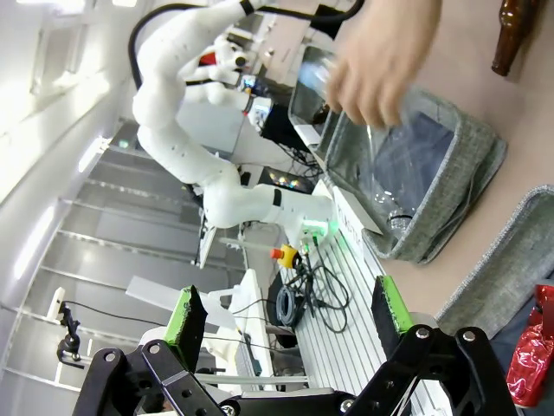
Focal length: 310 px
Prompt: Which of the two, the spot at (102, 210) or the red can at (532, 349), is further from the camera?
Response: the spot at (102, 210)

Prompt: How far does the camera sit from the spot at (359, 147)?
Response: 60.4 centimetres

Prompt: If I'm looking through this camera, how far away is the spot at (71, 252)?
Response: 329.4 centimetres

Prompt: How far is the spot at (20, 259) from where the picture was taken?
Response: 258.1 centimetres

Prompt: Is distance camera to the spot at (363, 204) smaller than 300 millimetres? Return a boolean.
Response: false

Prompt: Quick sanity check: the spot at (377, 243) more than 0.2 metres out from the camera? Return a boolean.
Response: true

